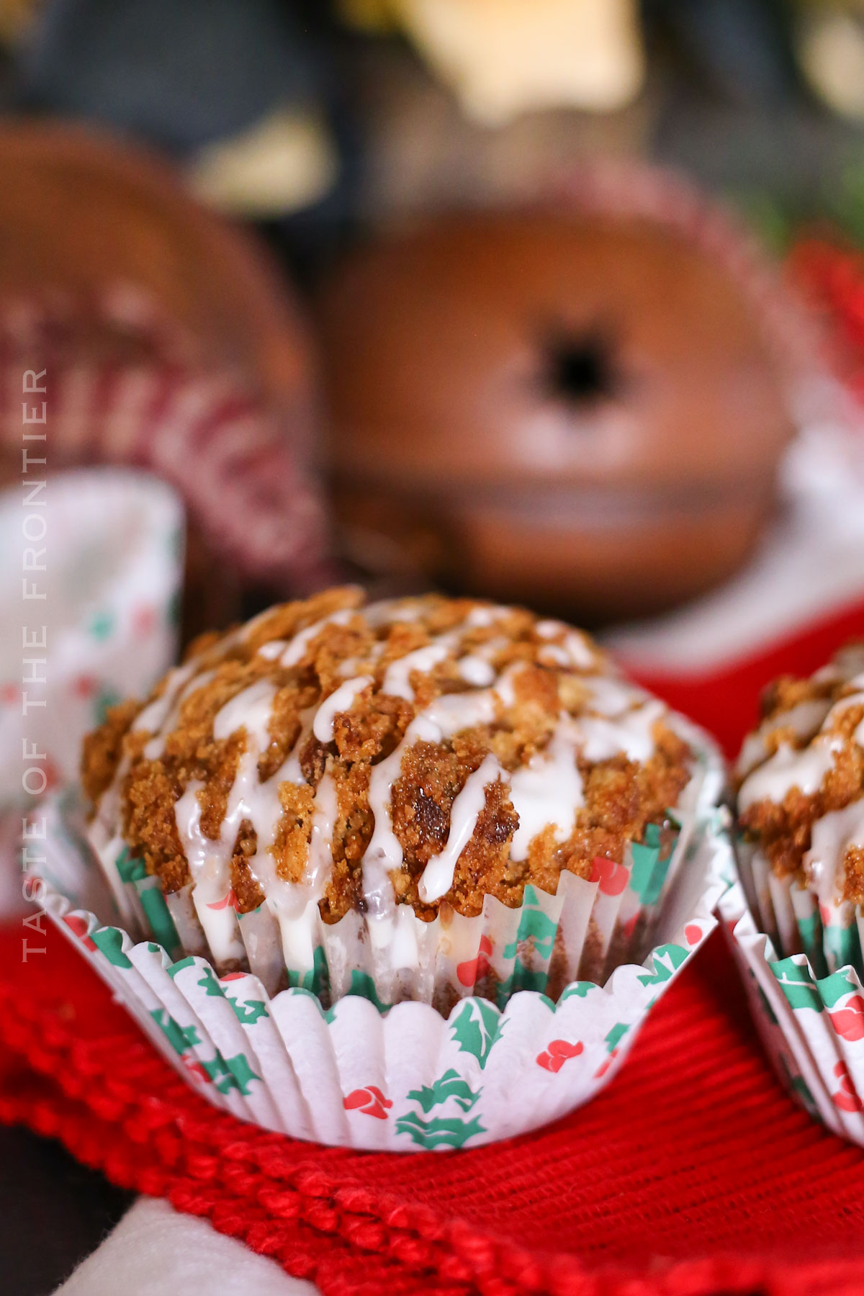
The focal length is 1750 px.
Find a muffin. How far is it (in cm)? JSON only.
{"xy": [398, 800], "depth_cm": 19.4}
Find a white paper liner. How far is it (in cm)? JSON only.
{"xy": [402, 1041], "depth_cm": 19.5}
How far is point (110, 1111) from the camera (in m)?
0.205
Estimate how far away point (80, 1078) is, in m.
0.209
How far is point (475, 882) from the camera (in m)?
0.193
